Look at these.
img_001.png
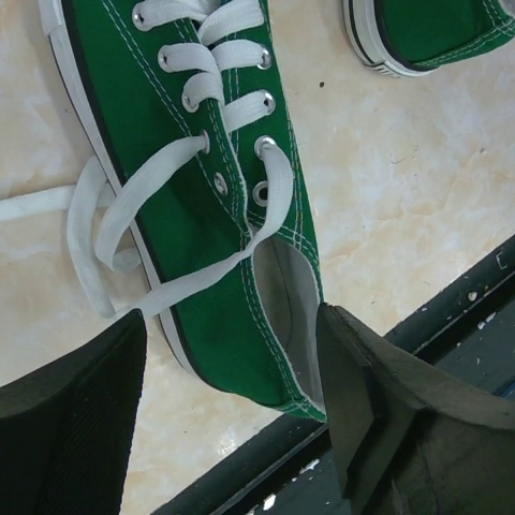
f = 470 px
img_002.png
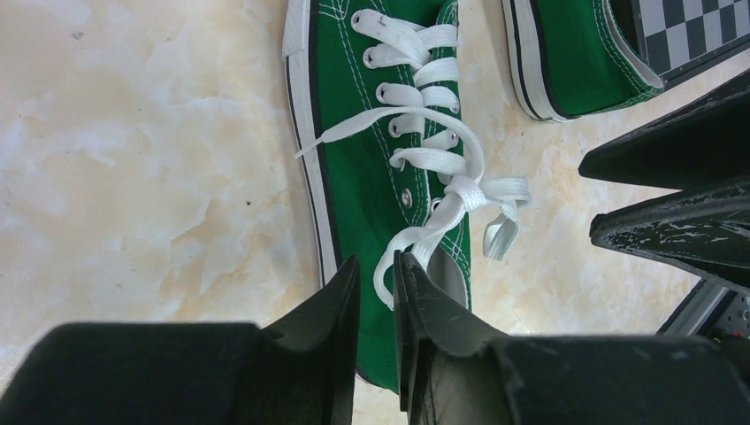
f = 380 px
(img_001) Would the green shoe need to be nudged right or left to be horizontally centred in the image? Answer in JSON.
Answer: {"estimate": "right"}
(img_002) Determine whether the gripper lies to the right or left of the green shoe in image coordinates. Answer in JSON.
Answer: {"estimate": "left"}
